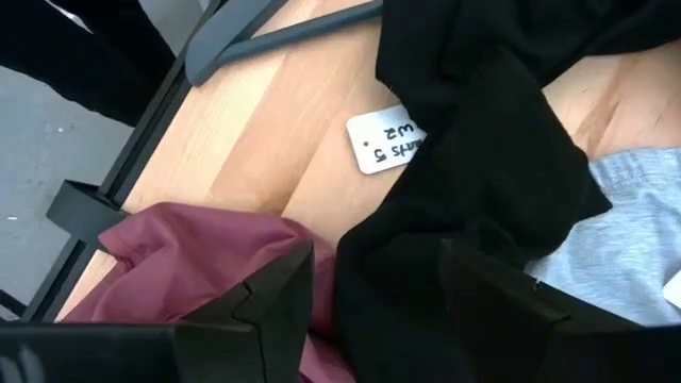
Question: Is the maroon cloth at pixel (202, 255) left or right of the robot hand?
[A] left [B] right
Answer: [A]

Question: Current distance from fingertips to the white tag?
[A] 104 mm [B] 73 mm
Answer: [A]

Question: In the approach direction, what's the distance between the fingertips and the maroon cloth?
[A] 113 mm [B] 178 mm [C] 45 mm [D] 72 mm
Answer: [D]

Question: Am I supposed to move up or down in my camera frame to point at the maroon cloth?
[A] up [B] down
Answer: [B]

